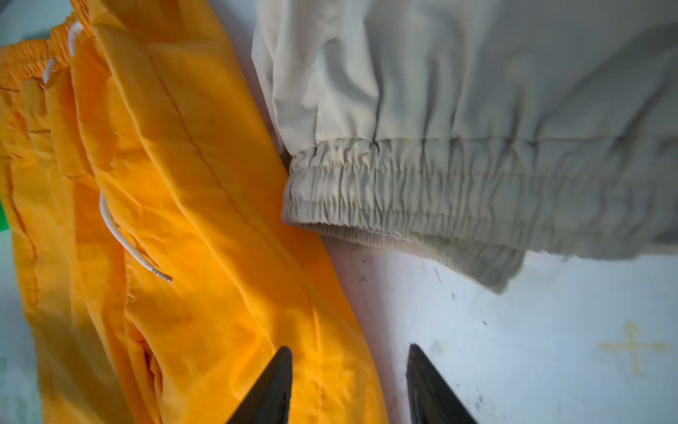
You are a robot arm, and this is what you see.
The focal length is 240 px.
Is the point at [619, 294] out past 60mm from the camera? Return a boolean.
True
How far back from the lens is the point at [76, 169]? Tell me briefly.
231mm, roughly.
Estimate the distance between the camera and the point at [392, 362]. Tell me briefly.
About 169mm.
I'd like to know the distance between the point at [151, 298] and the point at [398, 207]. Tell me briefly.
Looks like 249mm.
Estimate the true distance between the point at [578, 85] and the point at [619, 294]. Tell me briefly.
104mm or so.
Looking at this photo, is the point at [398, 207] or the point at [151, 298] farther from where the picture was taken? Answer in a sentence.
It's the point at [151, 298].
Compute the depth of the point at [578, 85] in camera coordinates. Answer in a sentence.
I'd estimate 90mm.
How far back from the lens is the point at [342, 118]? Answer in a sentence.
That's 119mm.
